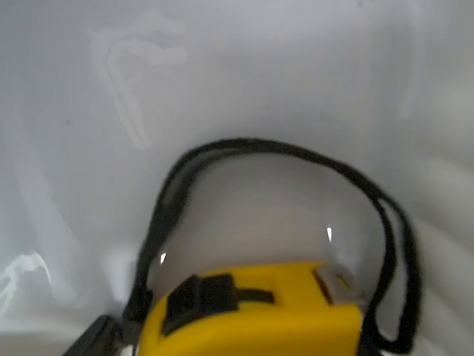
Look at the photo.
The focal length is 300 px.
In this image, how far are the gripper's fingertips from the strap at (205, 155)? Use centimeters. roughly 5.6 cm
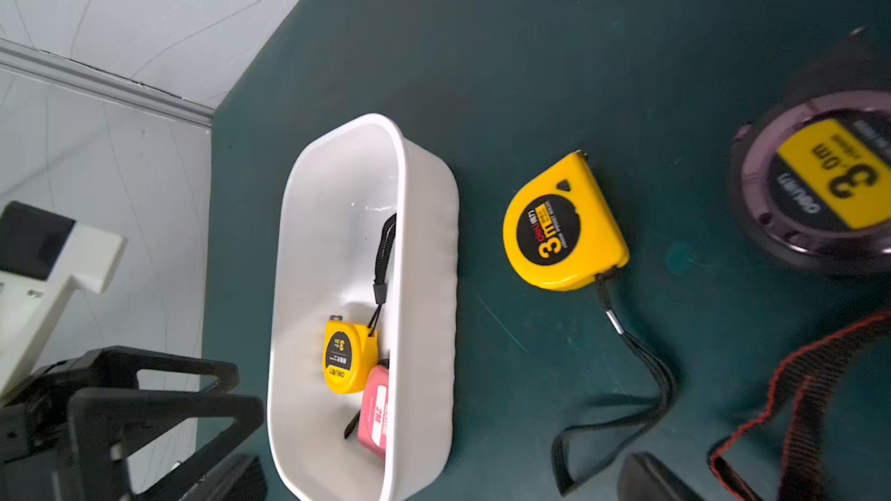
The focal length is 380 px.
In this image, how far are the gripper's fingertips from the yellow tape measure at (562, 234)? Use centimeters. roughly 13.6 cm
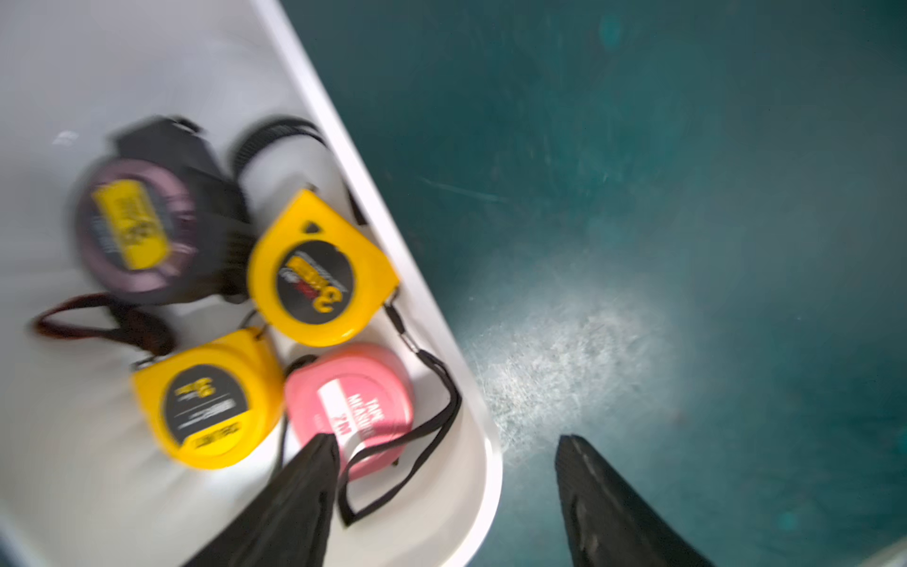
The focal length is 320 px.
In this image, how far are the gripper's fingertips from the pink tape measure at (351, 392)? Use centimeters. roughly 7.4 cm
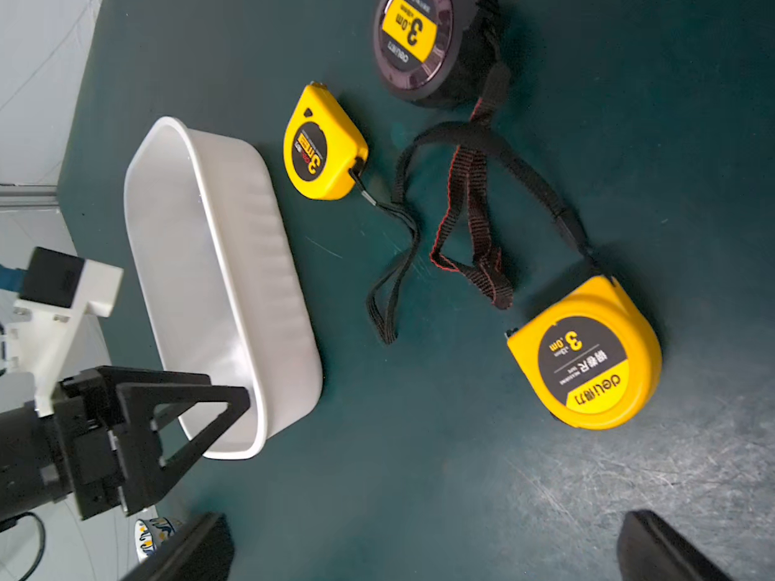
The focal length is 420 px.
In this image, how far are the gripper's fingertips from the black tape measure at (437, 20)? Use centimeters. roughly 19.2 cm
